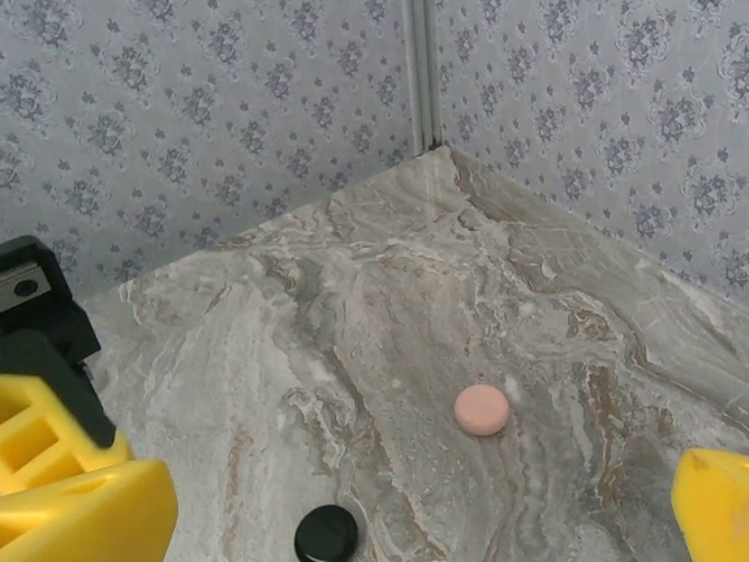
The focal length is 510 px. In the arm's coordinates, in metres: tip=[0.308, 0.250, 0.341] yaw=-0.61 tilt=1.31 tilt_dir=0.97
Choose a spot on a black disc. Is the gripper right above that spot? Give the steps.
Black disc: pixel (326, 536)
Where the gripper would land: below the image
Gap right in the image: about -0.091 m
Gap up in the image: about 0.125 m
Image right, in the arm's axes = (cos(yaw), sin(yaw)) = (cos(-0.61), sin(-0.61)) = (0.820, -0.573)
Image up, in the arm's axes = (-sin(yaw), cos(yaw)) = (0.573, 0.820)
Move = gap right * image right + gap up * image up = -0.091 * (0.820, -0.573) + 0.125 * (0.573, 0.820) = (-0.003, 0.155) m
Goal = tip + move = (0.308, 0.250) + (-0.003, 0.155) = (0.305, 0.405) m
Length of the move = sqrt((-0.003)^2 + 0.155^2) = 0.155 m
Lined up (within 0.02 m)? 0.155 >= 0.02, so no
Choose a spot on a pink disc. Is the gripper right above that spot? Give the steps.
Pink disc: pixel (481, 408)
Where the gripper would land: below the image
Gap right in the image: about 0.038 m
Gap up in the image: about 0.230 m
Image right, in the arm's axes = (cos(yaw), sin(yaw)) = (cos(-0.61), sin(-0.61)) = (0.820, -0.573)
Image up, in the arm's axes = (-sin(yaw), cos(yaw)) = (0.573, 0.820)
Move = gap right * image right + gap up * image up = 0.038 * (0.820, -0.573) + 0.230 * (0.573, 0.820) = (0.163, 0.167) m
Goal = tip + move = (0.308, 0.250) + (0.163, 0.167) = (0.471, 0.417) m
Length of the move = sqrt(0.163^2 + 0.167^2) = 0.233 m
Lined up (within 0.02 m)? 0.233 >= 0.02, so no
